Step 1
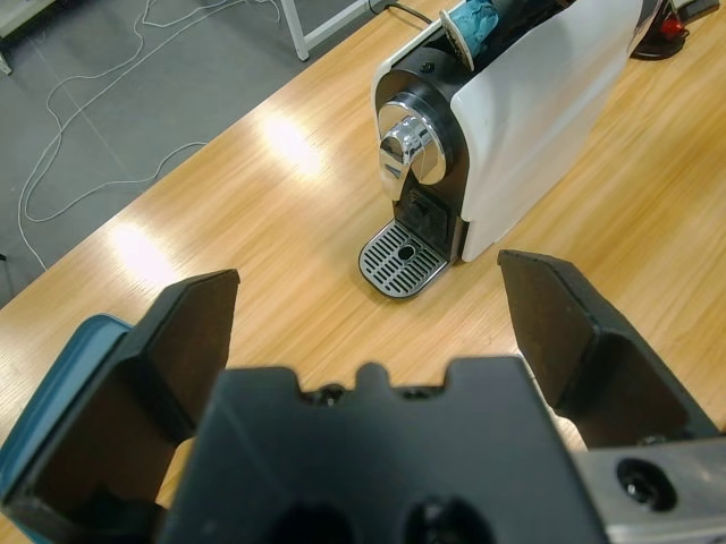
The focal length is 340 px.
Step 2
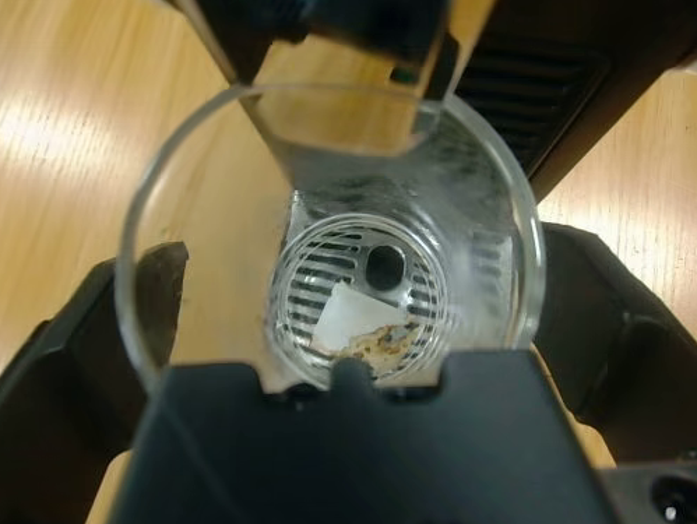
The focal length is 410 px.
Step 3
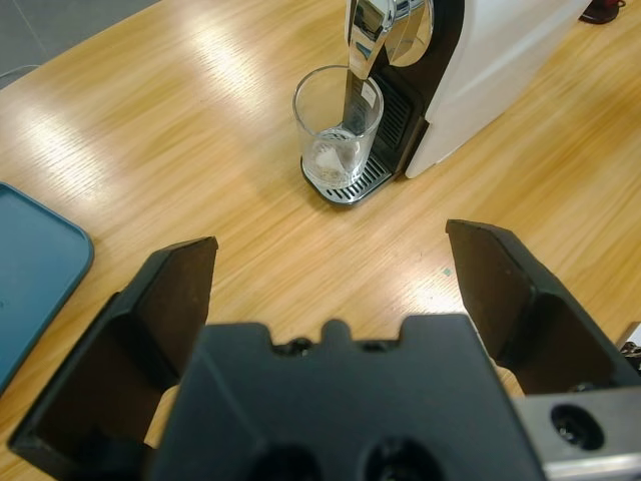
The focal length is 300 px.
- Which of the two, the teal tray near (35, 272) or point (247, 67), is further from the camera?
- Point (247, 67).
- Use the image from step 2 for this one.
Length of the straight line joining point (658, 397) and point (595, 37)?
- The distance is about 6.2 centimeters.
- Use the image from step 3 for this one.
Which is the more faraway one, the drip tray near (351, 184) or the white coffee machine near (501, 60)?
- That would be the drip tray.
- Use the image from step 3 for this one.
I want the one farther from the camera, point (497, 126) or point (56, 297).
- The farther one is point (497, 126).
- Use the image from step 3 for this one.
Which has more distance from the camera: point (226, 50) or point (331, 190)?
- Point (226, 50) is the more distant one.
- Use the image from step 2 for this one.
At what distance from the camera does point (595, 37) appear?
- About 6.2 centimeters from the camera.
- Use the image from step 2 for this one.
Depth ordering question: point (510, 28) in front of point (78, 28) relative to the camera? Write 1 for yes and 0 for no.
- 1
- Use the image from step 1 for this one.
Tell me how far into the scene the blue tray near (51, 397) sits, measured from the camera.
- Estimated at 39.7 centimeters.
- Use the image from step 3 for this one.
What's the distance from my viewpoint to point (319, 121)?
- 31.0 centimeters or so.
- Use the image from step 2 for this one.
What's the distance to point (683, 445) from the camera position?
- It's about 6.8 centimeters away.
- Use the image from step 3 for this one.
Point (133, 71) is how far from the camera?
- It's roughly 36.9 centimeters from the lens.
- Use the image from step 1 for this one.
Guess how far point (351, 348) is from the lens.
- Point (351, 348) sits about 37.1 centimeters away.
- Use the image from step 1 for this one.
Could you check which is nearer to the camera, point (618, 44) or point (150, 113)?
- Should be point (618, 44).
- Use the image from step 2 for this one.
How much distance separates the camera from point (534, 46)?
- Around 6.6 centimeters.
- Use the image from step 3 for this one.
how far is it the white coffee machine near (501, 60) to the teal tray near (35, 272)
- They're about 46.3 centimeters apart.
